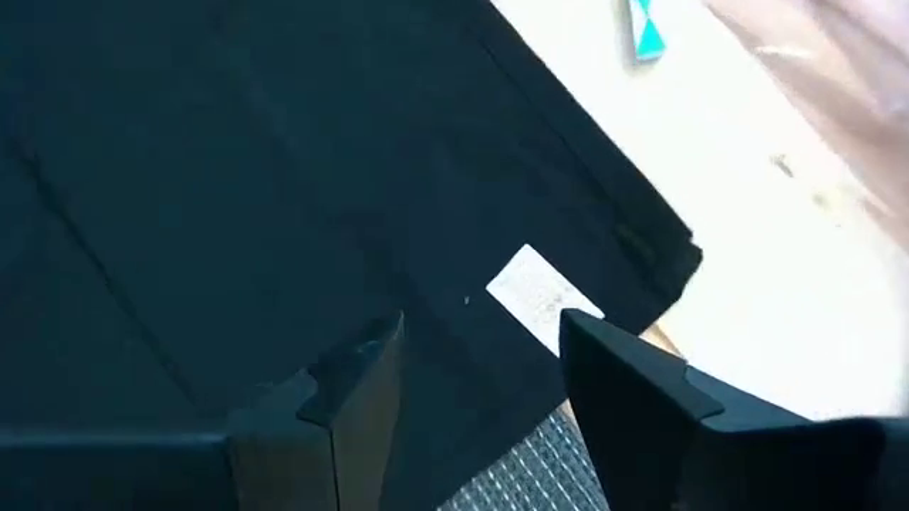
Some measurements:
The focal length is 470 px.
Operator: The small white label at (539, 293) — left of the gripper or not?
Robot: no
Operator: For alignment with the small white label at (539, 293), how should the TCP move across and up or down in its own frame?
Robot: 0.025 meters right, 0.025 meters down
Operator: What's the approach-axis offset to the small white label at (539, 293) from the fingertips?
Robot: 0.078 meters
